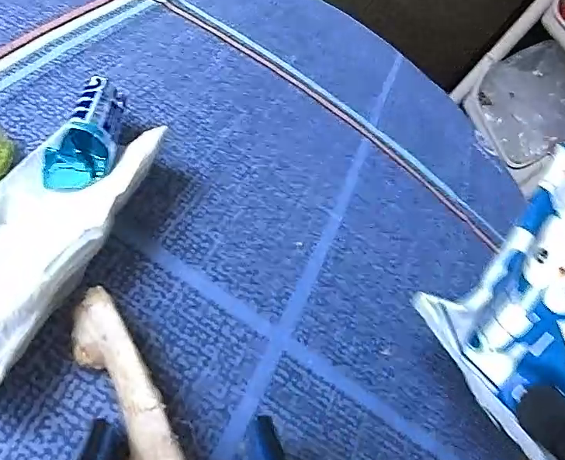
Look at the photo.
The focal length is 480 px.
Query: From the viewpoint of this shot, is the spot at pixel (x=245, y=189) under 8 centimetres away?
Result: No.
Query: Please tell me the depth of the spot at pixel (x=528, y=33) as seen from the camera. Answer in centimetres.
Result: It's 89.0 centimetres away.
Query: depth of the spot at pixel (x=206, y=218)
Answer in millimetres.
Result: It's 180 millimetres away.
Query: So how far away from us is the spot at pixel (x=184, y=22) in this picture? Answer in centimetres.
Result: Its depth is about 25.7 centimetres.
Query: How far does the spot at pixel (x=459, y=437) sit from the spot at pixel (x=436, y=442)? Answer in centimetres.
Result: That's roughly 1.7 centimetres.
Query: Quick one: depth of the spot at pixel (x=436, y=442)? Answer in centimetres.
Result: Its depth is about 17.7 centimetres.
